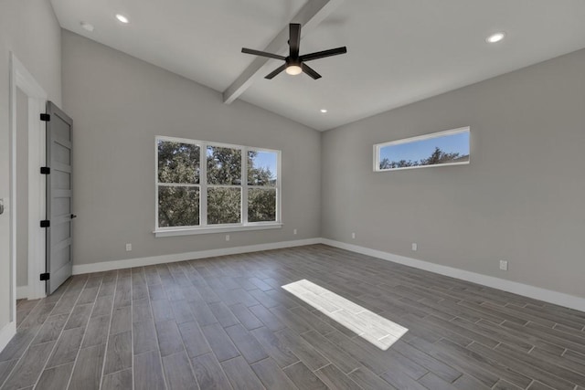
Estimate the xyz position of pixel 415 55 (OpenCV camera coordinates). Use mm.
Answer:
(1569, -1784, 3297)

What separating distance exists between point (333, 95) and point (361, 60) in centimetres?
114

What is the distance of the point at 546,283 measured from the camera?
126 inches

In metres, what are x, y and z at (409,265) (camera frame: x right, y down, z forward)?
(2.11, 1.27, 4.68)

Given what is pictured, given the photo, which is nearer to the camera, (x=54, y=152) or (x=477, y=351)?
(x=477, y=351)

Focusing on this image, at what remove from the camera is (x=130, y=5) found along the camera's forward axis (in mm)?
3203

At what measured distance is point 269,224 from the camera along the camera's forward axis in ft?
19.4

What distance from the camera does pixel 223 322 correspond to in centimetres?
256

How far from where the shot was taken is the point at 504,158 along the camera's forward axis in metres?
3.54

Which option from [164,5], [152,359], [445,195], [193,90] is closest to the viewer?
[152,359]

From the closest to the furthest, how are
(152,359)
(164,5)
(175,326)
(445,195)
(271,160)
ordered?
(152,359)
(175,326)
(164,5)
(445,195)
(271,160)

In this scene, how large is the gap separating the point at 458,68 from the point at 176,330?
4.56 metres

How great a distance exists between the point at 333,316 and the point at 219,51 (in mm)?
3905

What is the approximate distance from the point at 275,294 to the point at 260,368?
1.39 m

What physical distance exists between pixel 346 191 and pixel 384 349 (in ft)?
13.6

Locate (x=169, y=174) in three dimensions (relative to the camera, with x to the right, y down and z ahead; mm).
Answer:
(-2290, -375, 4812)

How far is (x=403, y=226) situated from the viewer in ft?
15.8

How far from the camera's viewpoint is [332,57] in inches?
140

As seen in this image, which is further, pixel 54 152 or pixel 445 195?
pixel 445 195

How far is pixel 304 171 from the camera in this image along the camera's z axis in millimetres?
6504

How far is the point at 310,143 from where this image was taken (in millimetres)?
6590

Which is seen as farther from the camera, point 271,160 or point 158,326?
point 271,160

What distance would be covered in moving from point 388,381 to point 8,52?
4.06 metres
